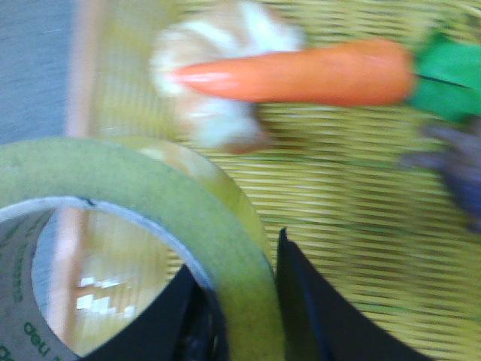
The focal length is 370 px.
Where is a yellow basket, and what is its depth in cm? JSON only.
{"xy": [378, 226], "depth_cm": 25.3}
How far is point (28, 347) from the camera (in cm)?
12.1
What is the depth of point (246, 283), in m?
0.09
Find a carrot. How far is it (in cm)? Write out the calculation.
Location: (368, 71)
Endpoints: (210, 94), (412, 66)
Span in pixels = sqrt((412 - 210)**2 + (94 - 66)**2) = 204 px
True span ~ 11.8 cm
Distance = focal length * true span / span in pixels = 370 * 11.8 / 204 = 21.4 cm
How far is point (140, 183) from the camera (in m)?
0.08
